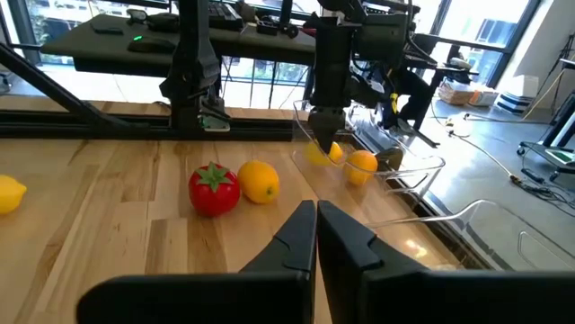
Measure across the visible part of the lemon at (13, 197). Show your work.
Actual size ≈ 3.6 cm
Endpoints: (13, 179), (13, 210)
Size in pixels = 210 − 179 = 31 px
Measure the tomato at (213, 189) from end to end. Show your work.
Actual size ≈ 6.5 cm
Endpoints: (190, 201), (235, 178)
Size in pixels = √((235 − 190)² + (201 − 178)²) = 51 px
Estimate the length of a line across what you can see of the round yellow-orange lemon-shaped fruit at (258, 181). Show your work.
Actual size ≈ 6.2 cm
Endpoints: (258, 161), (258, 202)
Size in pixels = 202 − 161 = 41 px
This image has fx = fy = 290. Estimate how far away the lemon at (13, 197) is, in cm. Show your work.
Distance from the camera = focal length × actual size ÷ size in pixels = 290 × 3.6 ÷ 31 = 33.7 cm
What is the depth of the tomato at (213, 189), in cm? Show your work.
Distance from the camera = focal length × actual size ÷ size in pixels = 290 × 6.5 ÷ 51 = 37.0 cm
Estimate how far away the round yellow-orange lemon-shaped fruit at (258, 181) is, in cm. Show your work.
Distance from the camera = focal length × actual size ÷ size in pixels = 290 × 6.2 ÷ 41 = 43.9 cm
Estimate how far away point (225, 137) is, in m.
0.601
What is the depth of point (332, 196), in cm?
49.7
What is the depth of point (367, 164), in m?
0.518
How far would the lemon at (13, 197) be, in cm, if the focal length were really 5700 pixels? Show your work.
Distance from the camera = focal length × actual size ÷ size in pixels = 5700 × 3.6 ÷ 31 = 661.9 cm
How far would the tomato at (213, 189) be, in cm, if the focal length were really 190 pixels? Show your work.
Distance from the camera = focal length × actual size ÷ size in pixels = 190 × 6.5 ÷ 51 = 24.2 cm
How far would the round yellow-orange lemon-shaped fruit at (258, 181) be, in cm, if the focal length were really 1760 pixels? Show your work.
Distance from the camera = focal length × actual size ÷ size in pixels = 1760 × 6.2 ÷ 41 = 266.1 cm
